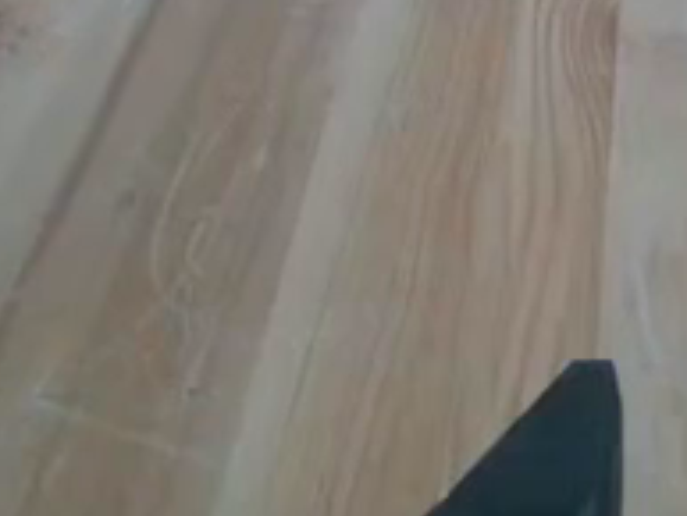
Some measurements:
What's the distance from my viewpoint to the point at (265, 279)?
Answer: The camera is 6.4 inches from the point at (265, 279).
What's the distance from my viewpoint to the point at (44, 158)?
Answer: The camera is 7.1 inches from the point at (44, 158).
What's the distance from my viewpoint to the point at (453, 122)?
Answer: The camera is 7.0 inches from the point at (453, 122).
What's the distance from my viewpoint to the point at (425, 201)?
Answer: The camera is 6.6 inches from the point at (425, 201).
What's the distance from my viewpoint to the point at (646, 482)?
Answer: The camera is 5.4 inches from the point at (646, 482).
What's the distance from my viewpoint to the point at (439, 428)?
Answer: The camera is 5.7 inches from the point at (439, 428).
